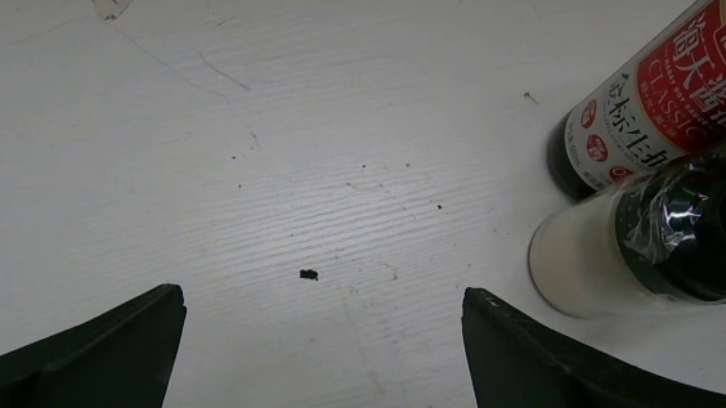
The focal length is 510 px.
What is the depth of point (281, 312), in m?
0.28
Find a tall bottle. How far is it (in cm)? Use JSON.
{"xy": [686, 95], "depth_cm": 19.1}
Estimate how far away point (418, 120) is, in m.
0.31
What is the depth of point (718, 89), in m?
0.18
